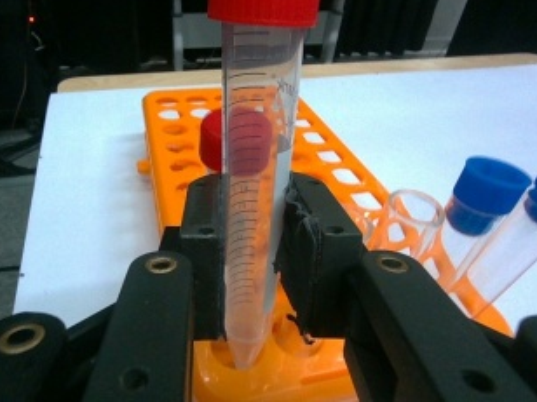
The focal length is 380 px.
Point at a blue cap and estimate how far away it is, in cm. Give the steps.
Location: (490, 185)
Edge pixels: (467, 234), (503, 162)
Apparent size = sqrt((503 - 467)**2 + (234 - 162)**2) = 80 px
Physical size ~ 2.3 cm
Depth = focal length * physical size / apparent size = 380 * 2.3 / 80 = 10.9 cm
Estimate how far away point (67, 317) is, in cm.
19.4
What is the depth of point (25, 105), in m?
1.36
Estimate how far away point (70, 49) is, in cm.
186.9
